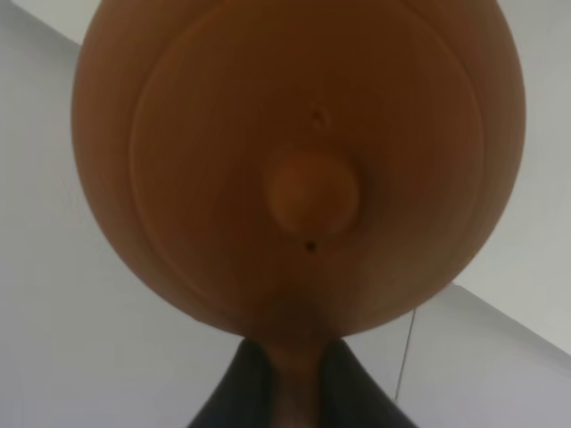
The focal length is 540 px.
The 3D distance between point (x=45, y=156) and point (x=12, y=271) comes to six centimetres.
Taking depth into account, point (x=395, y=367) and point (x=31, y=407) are twenty-three centimetres apart.
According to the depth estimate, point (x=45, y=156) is twenty-eight centimetres from the camera.
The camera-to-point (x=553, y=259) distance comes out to thirty-two centimetres.
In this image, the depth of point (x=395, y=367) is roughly thirty-eight centimetres.
